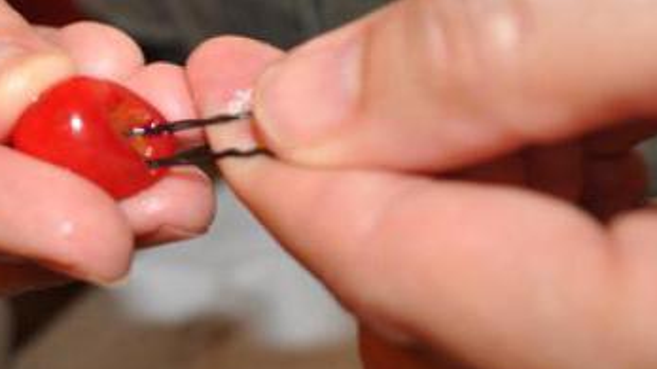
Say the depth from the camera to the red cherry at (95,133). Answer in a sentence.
In this image, the depth of the red cherry at (95,133) is roughly 25.6 cm.

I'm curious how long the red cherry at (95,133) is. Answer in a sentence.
End to end, the red cherry at (95,133) spans about 2.1 cm.

